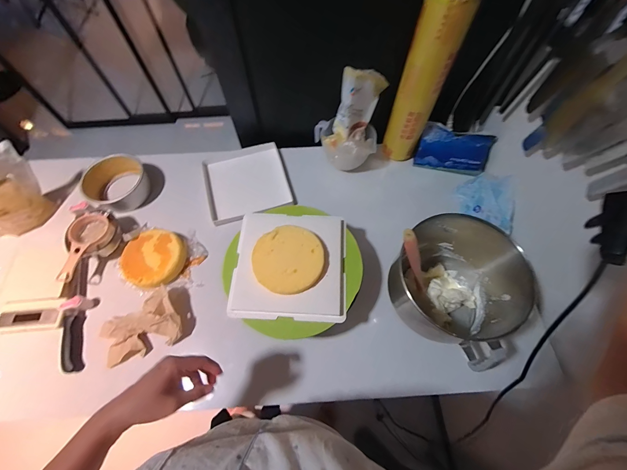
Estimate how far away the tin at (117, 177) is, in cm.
78.1
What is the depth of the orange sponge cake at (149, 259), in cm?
69.2
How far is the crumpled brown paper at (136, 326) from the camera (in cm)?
62.1
